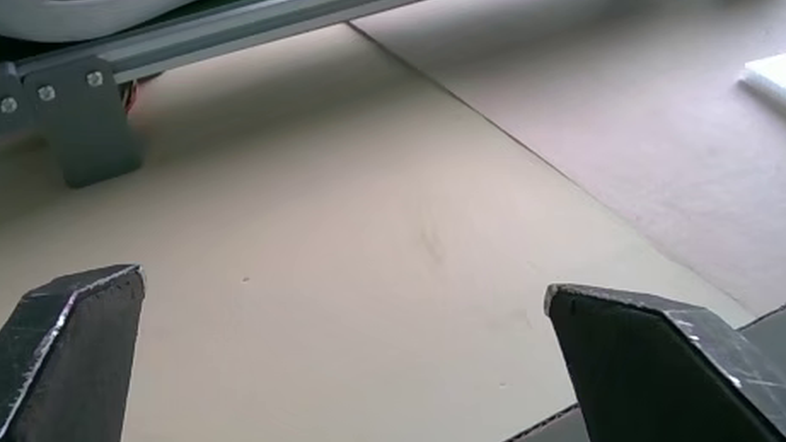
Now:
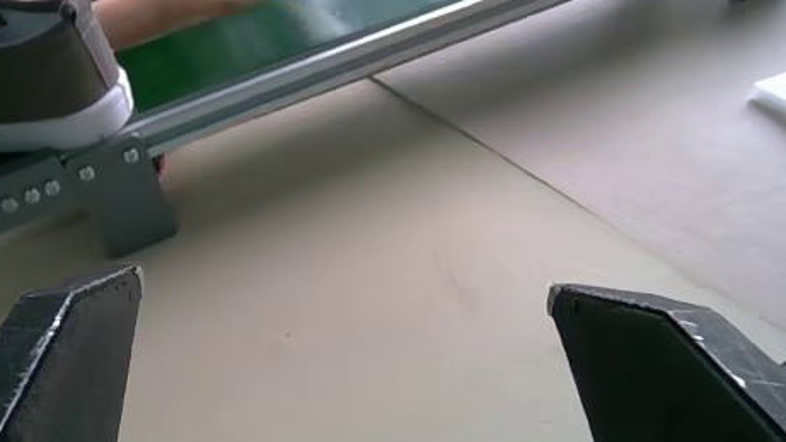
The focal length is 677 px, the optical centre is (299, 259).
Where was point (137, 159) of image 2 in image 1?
[101, 83]
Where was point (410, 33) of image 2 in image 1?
out of view
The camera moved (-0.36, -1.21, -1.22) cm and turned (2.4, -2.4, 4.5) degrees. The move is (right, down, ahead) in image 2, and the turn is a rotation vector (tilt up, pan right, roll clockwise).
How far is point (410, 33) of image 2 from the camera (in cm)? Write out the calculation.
Same point in image 1: out of view, so can't triangulate
Depth: about 33.3 cm
